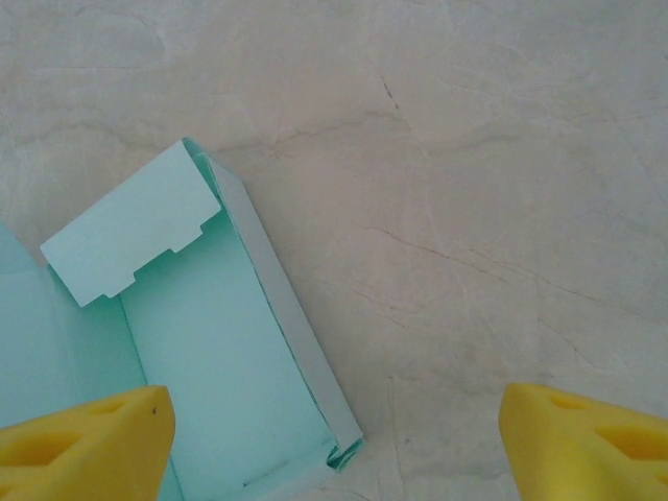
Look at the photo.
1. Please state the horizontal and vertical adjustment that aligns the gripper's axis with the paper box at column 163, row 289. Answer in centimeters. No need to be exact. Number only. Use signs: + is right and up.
[-10, -5]
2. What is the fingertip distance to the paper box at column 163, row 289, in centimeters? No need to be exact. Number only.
17
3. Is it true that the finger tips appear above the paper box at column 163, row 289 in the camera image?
no
